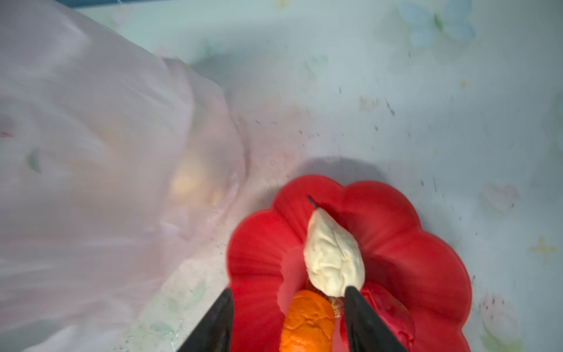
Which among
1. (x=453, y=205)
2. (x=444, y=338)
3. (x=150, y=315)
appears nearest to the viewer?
(x=444, y=338)

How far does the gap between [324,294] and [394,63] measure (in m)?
0.31

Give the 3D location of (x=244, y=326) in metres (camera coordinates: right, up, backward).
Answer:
(-0.043, -0.151, -0.219)

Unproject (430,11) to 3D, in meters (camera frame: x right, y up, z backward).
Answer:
(0.227, 0.242, -0.303)

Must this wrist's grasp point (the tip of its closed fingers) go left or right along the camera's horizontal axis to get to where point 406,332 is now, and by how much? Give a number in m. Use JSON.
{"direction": "right", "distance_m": 0.110}

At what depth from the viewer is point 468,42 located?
28.4cm

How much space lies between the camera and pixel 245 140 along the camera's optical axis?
310 mm

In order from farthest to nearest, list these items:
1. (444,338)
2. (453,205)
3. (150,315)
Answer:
(150,315) → (453,205) → (444,338)

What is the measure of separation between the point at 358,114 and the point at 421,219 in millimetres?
155

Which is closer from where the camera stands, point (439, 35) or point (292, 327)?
point (292, 327)

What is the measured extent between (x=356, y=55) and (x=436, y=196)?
224mm

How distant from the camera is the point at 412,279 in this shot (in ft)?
0.69

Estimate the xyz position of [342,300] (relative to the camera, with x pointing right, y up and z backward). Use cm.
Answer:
(6.0, -11.1, -19.7)

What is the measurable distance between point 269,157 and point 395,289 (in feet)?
0.72

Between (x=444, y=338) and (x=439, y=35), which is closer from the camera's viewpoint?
(x=444, y=338)

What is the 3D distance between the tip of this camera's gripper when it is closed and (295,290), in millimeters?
171

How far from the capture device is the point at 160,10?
413 mm

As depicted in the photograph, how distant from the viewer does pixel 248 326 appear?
0.22 metres

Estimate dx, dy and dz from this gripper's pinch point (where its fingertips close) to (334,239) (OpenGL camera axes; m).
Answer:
(0.052, -0.005, -0.103)

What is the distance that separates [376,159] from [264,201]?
16.5cm

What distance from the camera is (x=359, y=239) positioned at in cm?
24.4

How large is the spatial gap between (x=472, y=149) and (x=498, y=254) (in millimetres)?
120

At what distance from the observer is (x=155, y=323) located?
275mm

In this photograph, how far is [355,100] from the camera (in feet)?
0.96

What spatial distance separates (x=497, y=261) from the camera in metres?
0.23

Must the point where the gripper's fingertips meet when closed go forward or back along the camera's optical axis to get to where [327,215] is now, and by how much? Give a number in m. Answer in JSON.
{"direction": "forward", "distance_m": 0.126}
